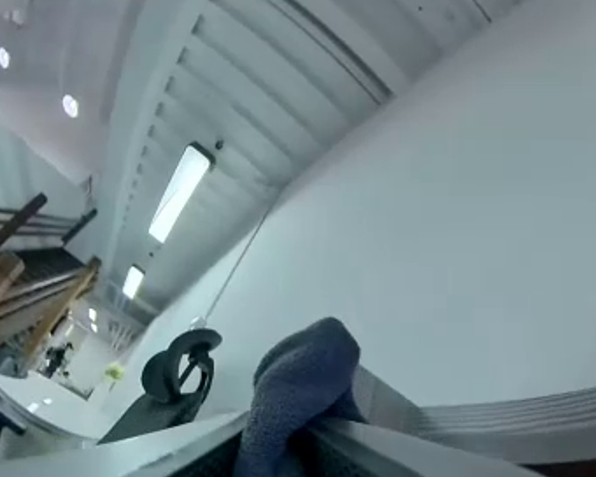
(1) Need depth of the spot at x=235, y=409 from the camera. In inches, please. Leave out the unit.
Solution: 17.5
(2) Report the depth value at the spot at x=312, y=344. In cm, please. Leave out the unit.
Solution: 9.5
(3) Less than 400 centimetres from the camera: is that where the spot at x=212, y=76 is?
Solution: yes
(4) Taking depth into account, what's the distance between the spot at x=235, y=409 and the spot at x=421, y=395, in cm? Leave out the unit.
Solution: 37.9
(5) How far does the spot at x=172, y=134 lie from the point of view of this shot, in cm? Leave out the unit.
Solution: 190.4
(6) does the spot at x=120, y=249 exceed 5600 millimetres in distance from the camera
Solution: no
